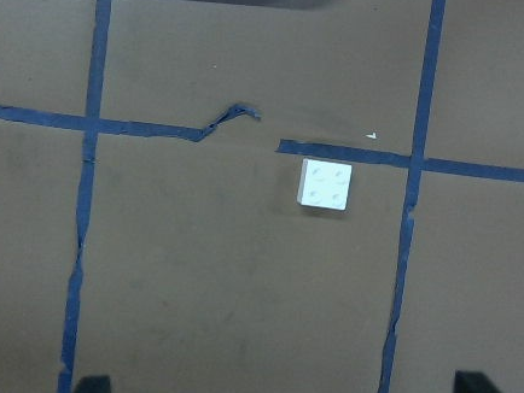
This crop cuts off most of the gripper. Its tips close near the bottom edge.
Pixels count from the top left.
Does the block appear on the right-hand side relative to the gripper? Yes
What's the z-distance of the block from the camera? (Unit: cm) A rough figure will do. 39
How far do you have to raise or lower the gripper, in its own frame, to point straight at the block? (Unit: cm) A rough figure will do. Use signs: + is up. 4
